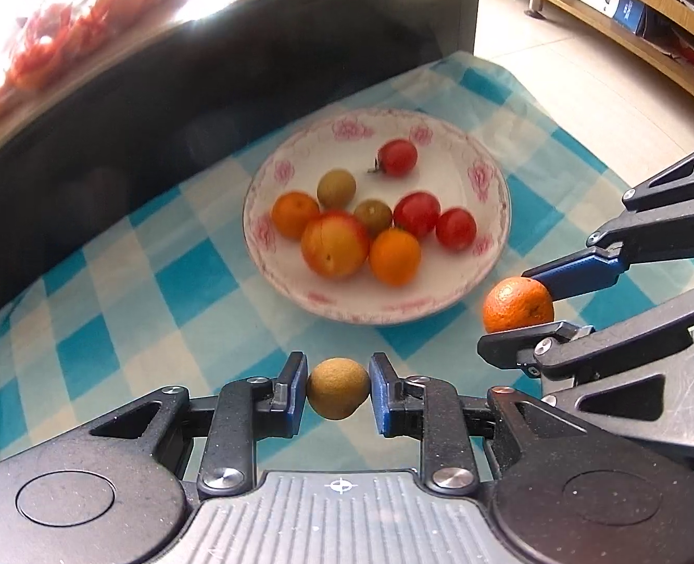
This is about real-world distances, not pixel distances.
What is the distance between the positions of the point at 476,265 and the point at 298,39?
0.22m

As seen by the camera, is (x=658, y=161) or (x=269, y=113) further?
(x=658, y=161)

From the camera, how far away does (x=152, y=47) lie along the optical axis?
195mm

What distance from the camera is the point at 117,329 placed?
9.96 inches

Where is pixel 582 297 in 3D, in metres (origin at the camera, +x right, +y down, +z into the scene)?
(0.157, 0.011, 0.225)

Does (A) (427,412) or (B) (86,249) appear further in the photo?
(B) (86,249)

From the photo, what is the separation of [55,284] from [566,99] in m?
0.97

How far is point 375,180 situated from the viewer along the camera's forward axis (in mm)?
279

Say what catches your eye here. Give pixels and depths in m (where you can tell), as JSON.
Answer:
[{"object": "checked cloth", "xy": [144, 286], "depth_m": 0.269}, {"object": "shelf", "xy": [654, 0]}, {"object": "small brown fruit", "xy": [338, 389], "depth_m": 0.131}, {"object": "plate", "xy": [493, 213], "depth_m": 0.236}]

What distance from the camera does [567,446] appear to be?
0.06 m

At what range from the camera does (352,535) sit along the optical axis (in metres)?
0.05

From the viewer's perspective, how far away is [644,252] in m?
0.12

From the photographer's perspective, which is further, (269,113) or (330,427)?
(269,113)

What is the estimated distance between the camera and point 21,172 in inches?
8.01

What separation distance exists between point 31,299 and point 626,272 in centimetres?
49.5

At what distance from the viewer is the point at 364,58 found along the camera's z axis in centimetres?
30.7

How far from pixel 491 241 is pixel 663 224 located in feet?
0.39

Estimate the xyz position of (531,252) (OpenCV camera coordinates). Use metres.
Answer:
(0.127, -0.019, 0.245)
